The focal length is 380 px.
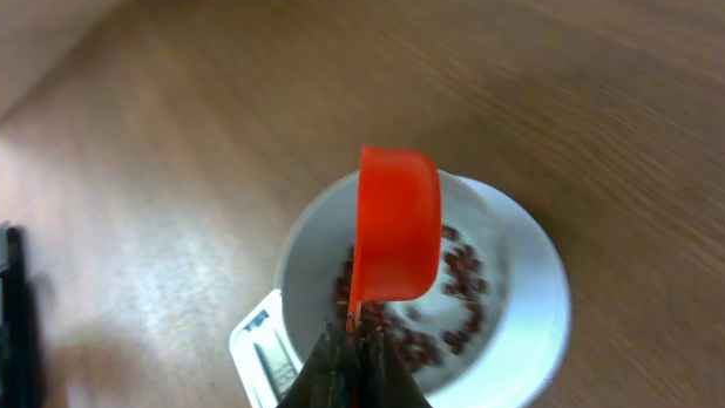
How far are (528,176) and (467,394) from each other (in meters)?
0.152

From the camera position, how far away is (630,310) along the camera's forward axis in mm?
213

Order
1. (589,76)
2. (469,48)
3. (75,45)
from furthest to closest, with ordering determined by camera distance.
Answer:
1. (75,45)
2. (469,48)
3. (589,76)

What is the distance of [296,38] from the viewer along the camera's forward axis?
446mm

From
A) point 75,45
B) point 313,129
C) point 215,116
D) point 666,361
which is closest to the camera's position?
point 666,361

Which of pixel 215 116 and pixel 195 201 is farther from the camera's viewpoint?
pixel 215 116

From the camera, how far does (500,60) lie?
318 millimetres

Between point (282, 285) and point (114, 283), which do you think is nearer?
point (282, 285)

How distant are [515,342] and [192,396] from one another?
0.254 meters

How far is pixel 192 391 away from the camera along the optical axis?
1.001 feet

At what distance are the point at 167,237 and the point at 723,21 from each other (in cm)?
49.4

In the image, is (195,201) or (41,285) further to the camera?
(41,285)

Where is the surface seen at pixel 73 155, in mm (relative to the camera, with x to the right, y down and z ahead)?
(-421, -71, 548)

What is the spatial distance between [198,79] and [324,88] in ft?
0.685

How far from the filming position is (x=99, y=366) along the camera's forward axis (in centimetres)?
35.7

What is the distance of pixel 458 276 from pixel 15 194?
0.684 metres

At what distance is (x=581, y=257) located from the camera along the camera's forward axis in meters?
0.234

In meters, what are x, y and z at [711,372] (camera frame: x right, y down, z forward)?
(0.175, 0.084, 0.190)

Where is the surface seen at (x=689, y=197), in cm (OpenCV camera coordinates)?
(19.4, -0.4, 22.4)

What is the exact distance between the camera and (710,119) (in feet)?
0.777

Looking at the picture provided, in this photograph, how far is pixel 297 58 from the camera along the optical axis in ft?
1.406

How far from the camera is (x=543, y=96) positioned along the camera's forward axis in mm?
288

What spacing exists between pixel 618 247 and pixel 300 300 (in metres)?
0.191
